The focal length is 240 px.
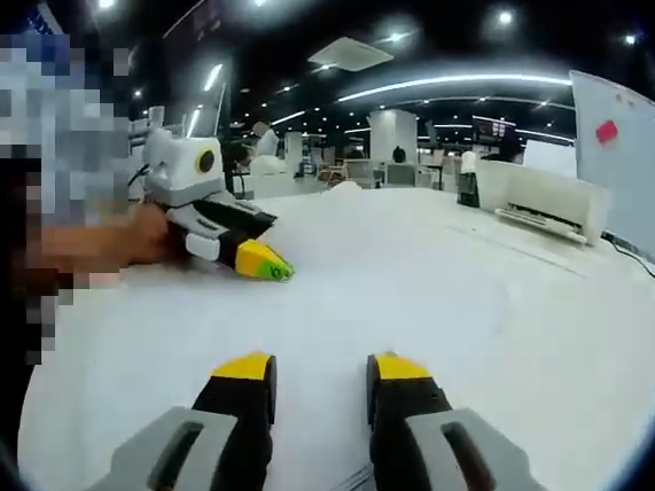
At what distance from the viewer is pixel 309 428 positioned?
0.275 feet

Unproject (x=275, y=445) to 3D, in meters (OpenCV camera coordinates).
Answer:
(-0.021, 0.084, 0.074)

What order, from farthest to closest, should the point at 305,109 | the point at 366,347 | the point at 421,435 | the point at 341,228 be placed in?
the point at 305,109
the point at 341,228
the point at 366,347
the point at 421,435

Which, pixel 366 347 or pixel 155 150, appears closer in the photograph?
pixel 366 347

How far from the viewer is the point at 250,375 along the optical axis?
83 mm

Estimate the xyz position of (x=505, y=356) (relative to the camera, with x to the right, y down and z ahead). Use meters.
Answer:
(0.116, 0.071, 0.112)

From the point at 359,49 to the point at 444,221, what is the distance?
10.599 feet

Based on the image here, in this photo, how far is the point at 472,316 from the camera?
158 mm

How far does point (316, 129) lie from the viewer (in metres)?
5.198

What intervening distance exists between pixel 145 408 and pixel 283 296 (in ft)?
0.454

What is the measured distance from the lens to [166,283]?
0.664 ft

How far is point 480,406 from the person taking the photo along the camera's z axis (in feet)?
0.273

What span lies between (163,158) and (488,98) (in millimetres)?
5775

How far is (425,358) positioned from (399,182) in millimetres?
3123

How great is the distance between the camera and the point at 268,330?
150mm

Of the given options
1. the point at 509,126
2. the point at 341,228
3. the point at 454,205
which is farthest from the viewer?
the point at 509,126

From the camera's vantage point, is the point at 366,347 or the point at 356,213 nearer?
the point at 366,347

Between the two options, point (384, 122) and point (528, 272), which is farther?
point (384, 122)

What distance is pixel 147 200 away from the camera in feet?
0.684

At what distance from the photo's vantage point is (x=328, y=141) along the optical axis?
208.66 inches

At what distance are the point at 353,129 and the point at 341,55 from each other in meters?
2.707

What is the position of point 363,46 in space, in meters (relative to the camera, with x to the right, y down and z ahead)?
(0.479, -2.569, 2.299)

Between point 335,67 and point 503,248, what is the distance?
3948 mm
